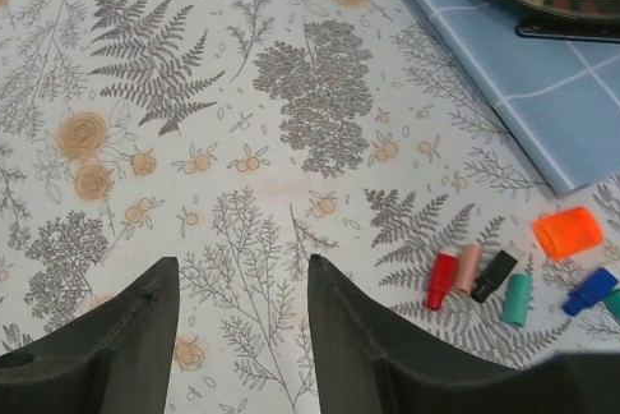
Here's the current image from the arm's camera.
**how far forward along the gripper's pointing direction is the blue cloth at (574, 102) relative to the finger tips
(Unit: m) Leave out the unit.**
0.193

**what sideways move puts the gripper in line with the red pen cap? (Unit: m)**
0.120 to the right

**If I wanted my jaws lined up with the blue cloth, how far would I slide sideways? (Unit: m)**
0.225 to the right

**Give me the depth of the red pen cap. (Unit: m) Leave out the unit.**
0.304

